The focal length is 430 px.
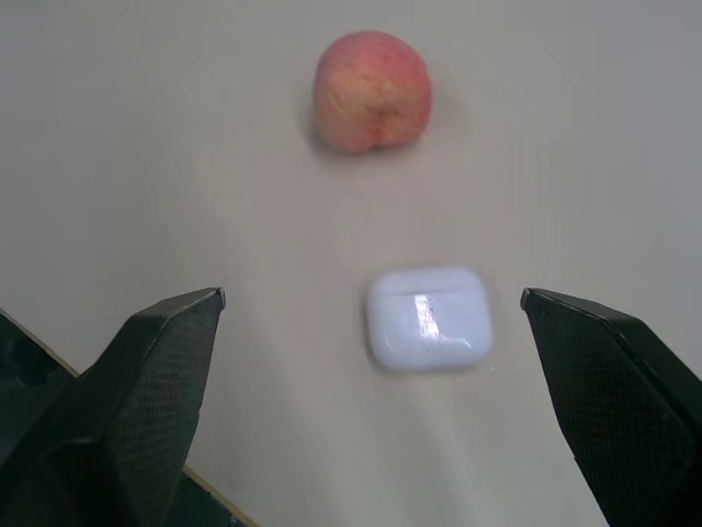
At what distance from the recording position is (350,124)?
0.687 feet

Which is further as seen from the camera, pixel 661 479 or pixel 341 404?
pixel 341 404

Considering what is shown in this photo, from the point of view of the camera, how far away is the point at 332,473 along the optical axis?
178 millimetres

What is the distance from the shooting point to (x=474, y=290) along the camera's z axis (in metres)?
0.193

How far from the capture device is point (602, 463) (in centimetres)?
7.1

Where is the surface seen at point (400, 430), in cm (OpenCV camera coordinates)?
(2.3, 7.2, 18.4)

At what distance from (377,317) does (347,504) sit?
7.7 cm

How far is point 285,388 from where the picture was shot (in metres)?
0.192

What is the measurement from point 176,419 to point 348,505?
12.6 centimetres

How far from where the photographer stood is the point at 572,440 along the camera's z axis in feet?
0.265

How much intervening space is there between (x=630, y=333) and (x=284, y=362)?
0.497ft

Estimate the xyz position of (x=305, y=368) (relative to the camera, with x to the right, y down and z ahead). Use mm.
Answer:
(-18, 48, 197)

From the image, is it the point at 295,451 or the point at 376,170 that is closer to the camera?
the point at 295,451

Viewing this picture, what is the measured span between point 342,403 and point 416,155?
13.9 centimetres

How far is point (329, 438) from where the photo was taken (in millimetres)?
184

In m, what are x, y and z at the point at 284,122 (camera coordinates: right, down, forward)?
(-0.037, -0.083, 0.257)

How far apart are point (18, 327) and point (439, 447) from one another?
0.214 meters

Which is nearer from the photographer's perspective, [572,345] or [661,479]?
[661,479]

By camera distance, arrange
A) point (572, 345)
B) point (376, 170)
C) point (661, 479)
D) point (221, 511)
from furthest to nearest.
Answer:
point (376, 170) > point (221, 511) > point (572, 345) > point (661, 479)

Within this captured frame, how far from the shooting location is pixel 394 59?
0.203m

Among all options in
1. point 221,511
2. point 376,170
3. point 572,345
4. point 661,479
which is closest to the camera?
point 661,479

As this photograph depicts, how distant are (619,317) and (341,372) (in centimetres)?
13.7

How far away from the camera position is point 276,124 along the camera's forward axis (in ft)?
0.843
